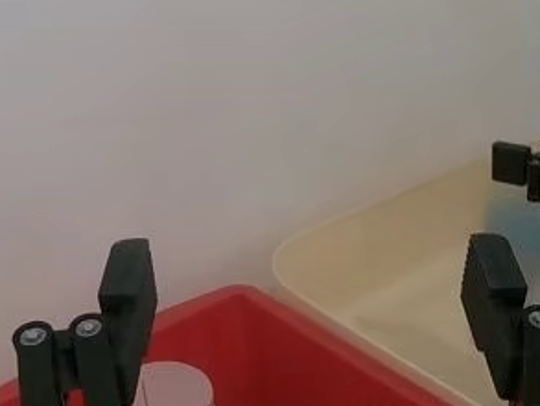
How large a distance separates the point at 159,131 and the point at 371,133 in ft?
0.58

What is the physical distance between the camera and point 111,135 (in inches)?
16.46

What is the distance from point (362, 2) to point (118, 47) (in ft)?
0.58

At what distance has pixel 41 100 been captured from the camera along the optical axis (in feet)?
1.27

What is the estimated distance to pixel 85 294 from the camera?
0.45 m

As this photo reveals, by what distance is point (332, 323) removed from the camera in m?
0.40

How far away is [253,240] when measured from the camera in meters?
0.51

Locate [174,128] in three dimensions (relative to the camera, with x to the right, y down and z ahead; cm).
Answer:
(-5.8, -4.5, 44.1)

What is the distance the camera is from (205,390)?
1.106ft

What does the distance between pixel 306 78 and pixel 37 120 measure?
0.18 meters

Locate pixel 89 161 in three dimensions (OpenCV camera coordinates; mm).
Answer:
(-103, -24, 417)

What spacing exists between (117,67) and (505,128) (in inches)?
14.65

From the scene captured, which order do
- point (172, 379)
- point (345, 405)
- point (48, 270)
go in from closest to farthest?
point (172, 379), point (345, 405), point (48, 270)

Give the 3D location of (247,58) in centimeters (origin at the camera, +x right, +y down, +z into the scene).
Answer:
(-1.4, -9.0, 45.3)

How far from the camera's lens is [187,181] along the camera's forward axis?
1.509 feet

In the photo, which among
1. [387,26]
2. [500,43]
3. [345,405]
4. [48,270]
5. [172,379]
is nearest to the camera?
[172,379]

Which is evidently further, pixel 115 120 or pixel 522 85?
pixel 522 85

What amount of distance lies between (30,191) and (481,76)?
1.223 ft

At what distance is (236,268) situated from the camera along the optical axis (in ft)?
1.67

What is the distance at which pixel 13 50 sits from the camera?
0.37 meters

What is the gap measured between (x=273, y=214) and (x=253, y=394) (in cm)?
12.8

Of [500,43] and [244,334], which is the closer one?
[244,334]

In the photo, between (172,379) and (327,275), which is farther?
(327,275)
